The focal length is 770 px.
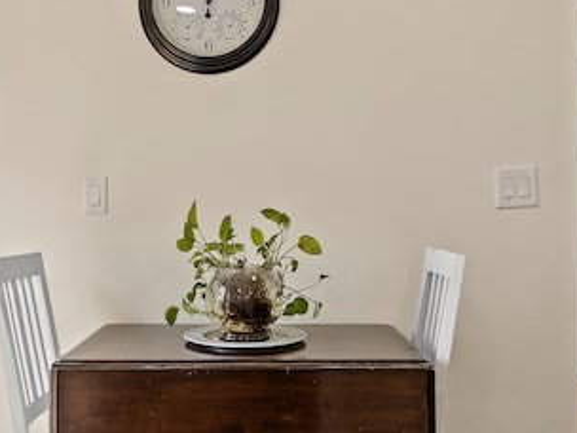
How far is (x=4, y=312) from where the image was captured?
182cm

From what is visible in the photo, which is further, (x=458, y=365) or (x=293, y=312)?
(x=458, y=365)

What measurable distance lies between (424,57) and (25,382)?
57.4 inches

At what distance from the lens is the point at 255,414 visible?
170 centimetres

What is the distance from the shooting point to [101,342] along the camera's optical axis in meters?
1.96

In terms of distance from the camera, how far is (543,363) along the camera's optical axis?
2.34m

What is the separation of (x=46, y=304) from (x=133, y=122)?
0.60 metres

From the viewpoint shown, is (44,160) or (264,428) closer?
(264,428)

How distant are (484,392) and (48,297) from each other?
4.34 feet

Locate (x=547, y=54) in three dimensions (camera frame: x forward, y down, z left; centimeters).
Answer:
(234, -48, -76)

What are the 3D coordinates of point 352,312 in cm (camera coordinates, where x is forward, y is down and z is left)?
(233, 29, -19)

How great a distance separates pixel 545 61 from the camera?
234 cm

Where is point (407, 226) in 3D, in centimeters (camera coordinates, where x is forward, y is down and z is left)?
(233, 3, -35)

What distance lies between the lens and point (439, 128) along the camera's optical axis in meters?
2.33

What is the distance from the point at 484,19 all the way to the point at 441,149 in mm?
405

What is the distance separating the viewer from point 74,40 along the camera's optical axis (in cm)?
231

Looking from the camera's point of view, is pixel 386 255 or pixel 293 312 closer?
pixel 293 312

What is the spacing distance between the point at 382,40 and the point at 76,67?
3.05 ft

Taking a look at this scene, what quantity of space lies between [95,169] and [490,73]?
1221 millimetres

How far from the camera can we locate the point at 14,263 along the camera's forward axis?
1.96m

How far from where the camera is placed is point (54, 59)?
90.8 inches
